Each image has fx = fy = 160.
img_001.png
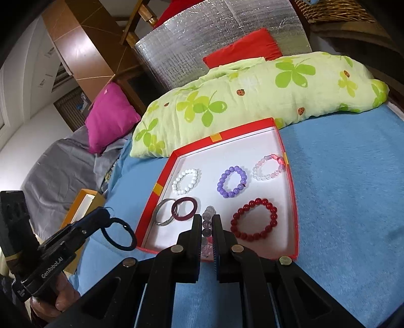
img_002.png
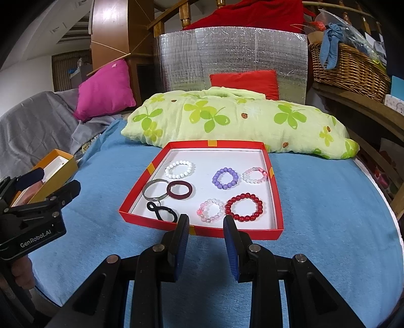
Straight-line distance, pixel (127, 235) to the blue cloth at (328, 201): 40 centimetres.
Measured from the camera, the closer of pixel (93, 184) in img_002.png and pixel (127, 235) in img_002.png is pixel (127, 235) in img_002.png.
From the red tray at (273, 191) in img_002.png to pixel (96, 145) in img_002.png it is 67 centimetres.
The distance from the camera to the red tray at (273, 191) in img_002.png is 26 centimetres.
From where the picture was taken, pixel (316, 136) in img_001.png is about 23 centimetres away.
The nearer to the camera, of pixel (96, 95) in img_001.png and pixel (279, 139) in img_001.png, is pixel (279, 139) in img_001.png.
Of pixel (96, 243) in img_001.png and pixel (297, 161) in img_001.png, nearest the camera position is pixel (297, 161) in img_001.png.
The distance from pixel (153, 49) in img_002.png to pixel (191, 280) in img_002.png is 125 centimetres.
